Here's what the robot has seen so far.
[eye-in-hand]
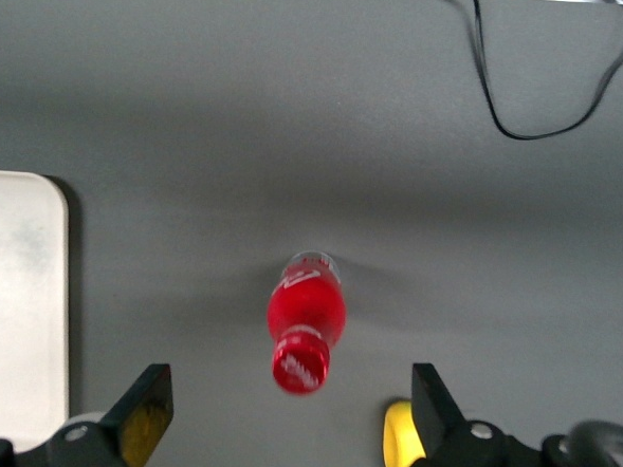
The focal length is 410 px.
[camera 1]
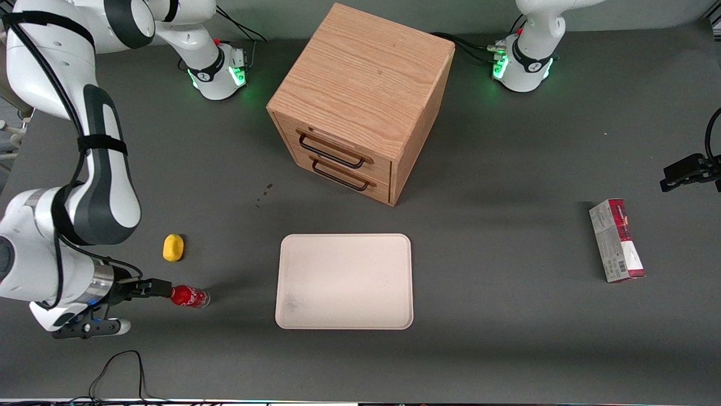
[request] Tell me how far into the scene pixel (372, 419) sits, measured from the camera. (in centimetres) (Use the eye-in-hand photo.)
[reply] 38.9 cm
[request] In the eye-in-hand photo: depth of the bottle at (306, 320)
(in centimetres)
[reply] 22.5 cm
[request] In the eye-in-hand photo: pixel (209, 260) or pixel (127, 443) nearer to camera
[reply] pixel (127, 443)
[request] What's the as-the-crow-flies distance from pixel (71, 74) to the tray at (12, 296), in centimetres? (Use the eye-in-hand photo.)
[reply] 21.4 cm
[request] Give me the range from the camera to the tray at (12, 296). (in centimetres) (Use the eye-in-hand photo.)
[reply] 38.2 cm
